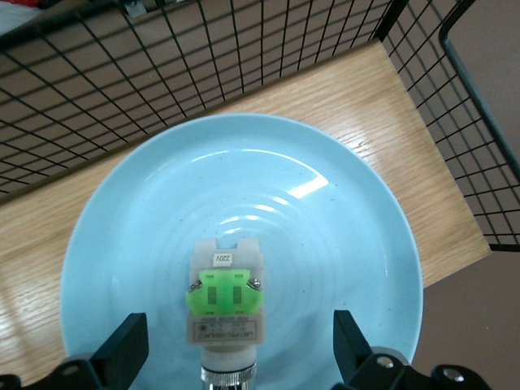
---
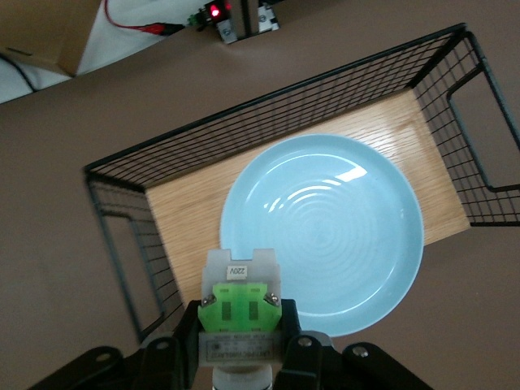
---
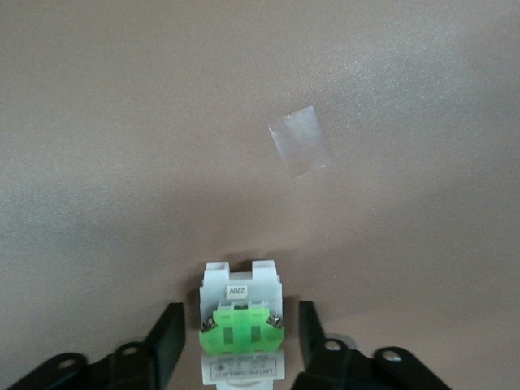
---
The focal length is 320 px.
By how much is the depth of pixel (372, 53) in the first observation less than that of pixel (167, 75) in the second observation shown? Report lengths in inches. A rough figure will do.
11
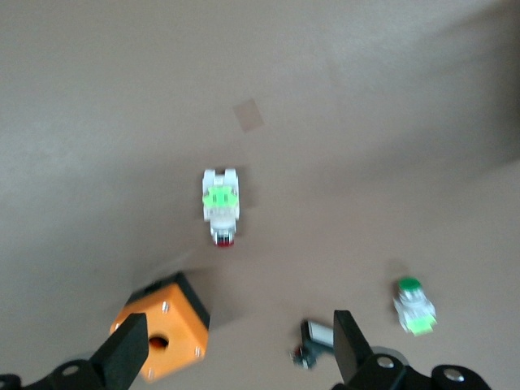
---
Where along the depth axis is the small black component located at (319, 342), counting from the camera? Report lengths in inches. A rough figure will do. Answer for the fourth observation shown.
15
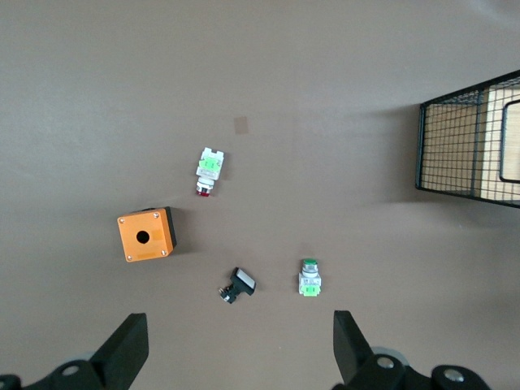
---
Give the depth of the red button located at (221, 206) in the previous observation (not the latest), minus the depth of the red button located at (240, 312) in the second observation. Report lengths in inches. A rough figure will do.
7
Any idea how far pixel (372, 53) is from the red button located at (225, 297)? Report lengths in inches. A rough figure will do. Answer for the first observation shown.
7
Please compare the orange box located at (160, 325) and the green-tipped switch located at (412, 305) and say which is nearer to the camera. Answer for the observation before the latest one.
orange box
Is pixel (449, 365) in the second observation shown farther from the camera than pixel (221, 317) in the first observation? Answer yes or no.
yes
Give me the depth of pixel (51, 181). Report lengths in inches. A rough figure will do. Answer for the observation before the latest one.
13
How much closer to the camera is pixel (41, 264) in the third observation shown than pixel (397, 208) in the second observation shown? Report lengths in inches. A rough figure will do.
6
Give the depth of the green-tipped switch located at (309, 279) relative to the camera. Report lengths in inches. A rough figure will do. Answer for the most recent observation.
23
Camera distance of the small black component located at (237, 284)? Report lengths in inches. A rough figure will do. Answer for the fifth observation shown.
22
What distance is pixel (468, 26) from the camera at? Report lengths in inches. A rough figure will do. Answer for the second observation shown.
19
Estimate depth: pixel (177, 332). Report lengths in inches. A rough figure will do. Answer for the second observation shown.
5
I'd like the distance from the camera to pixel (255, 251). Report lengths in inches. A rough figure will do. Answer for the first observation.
7
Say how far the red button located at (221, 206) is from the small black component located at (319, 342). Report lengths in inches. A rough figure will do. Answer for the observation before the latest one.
8
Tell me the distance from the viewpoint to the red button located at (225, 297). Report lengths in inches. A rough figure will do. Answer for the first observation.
6
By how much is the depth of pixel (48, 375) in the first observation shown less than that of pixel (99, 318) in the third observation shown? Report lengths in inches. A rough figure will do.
2
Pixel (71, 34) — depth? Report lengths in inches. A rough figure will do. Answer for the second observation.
18
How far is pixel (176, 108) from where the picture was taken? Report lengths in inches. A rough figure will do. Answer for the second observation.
19
